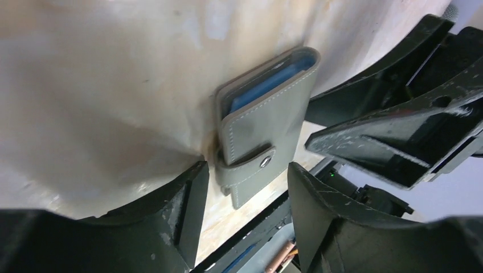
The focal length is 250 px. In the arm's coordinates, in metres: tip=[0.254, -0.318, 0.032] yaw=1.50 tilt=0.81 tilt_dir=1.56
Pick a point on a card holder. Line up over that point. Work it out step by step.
Card holder: pixel (267, 116)
Where the gripper would land: (243, 167)
Gap right in the picture: about 0.020 m
Gap up in the picture: about 0.027 m
Picture right, in the arm's axes = (cos(yaw), sin(yaw)) = (cos(1.50), sin(1.50)) = (0.071, 0.997)
Picture up, in the arm's axes = (-sin(yaw), cos(yaw)) = (-0.997, 0.071)
Move = gap right * picture right + gap up * picture up = 0.020 * (0.071, 0.997) + 0.027 * (-0.997, 0.071) = (-0.025, 0.022) m
New position = tip + move = (0.254, -0.318) + (-0.025, 0.022) = (0.229, -0.296) m
Length of the move = sqrt((-0.025)^2 + 0.022^2) = 0.033 m
Already lined up (within 0.02 m)? 0.033 >= 0.02, so no
